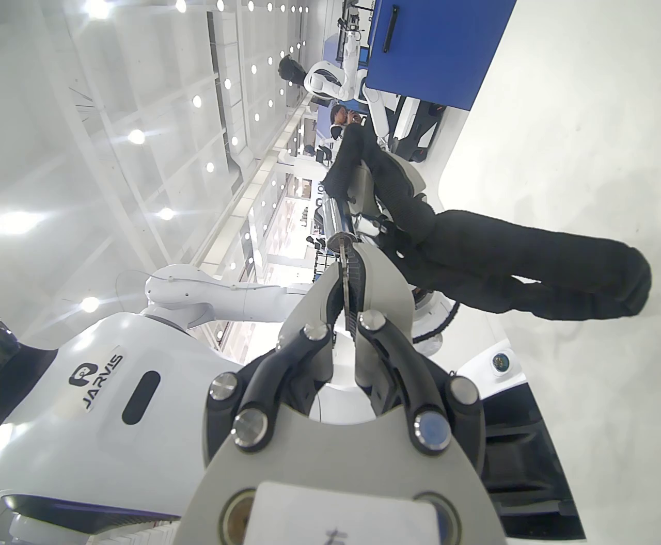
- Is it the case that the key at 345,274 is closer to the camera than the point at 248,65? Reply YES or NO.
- YES.
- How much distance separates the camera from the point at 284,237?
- Approx. 561.8 centimeters.
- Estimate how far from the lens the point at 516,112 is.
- Approx. 38.5 centimeters.
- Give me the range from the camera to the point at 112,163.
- Approx. 298.2 centimeters.
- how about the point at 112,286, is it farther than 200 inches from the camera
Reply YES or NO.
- NO.
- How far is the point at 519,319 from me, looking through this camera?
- Approx. 30.9 centimeters.
